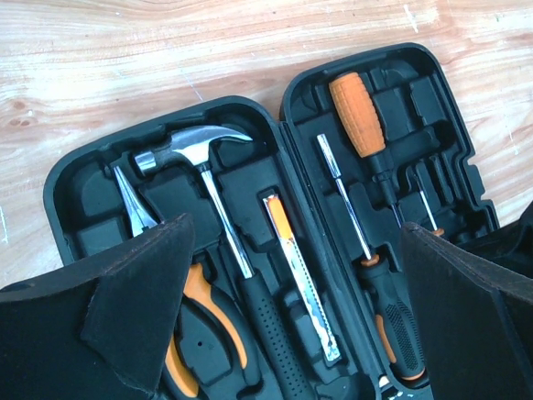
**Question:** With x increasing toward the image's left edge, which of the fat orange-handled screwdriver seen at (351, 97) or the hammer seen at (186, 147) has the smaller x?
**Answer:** the fat orange-handled screwdriver

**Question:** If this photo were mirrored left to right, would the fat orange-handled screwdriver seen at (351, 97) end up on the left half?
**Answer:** yes

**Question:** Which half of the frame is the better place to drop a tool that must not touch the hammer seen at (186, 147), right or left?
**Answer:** right

